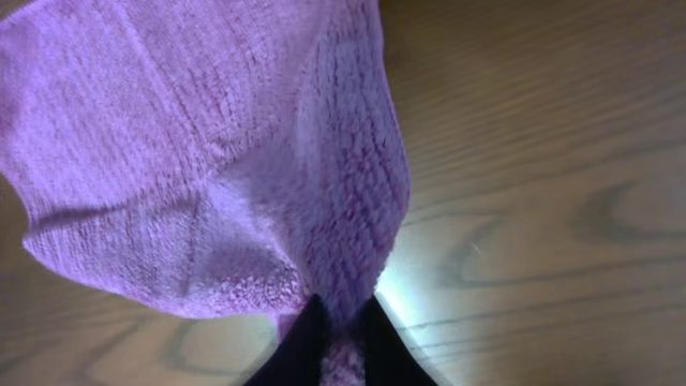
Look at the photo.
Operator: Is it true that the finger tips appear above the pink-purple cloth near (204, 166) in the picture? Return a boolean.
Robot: false
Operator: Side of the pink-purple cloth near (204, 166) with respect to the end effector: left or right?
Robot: left
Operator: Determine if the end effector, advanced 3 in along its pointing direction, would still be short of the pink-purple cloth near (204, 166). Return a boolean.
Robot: true
